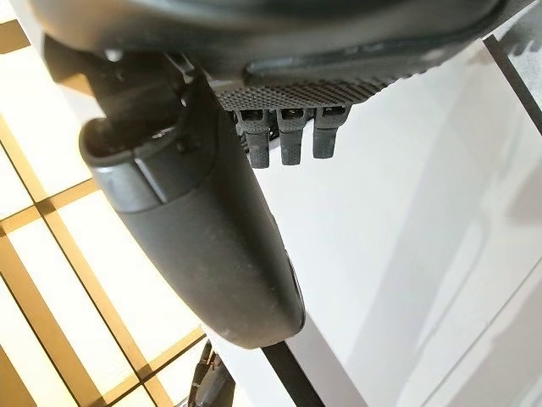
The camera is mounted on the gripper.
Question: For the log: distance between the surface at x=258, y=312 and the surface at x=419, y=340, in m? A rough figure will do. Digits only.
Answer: 0.38

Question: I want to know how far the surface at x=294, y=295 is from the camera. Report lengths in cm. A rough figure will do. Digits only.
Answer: 9

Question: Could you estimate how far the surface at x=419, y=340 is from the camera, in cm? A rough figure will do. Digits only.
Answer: 36

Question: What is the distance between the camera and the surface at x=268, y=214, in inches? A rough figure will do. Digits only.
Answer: 3

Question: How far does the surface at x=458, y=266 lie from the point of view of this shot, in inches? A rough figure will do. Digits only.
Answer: 16

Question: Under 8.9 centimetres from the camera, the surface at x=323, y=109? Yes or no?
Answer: No

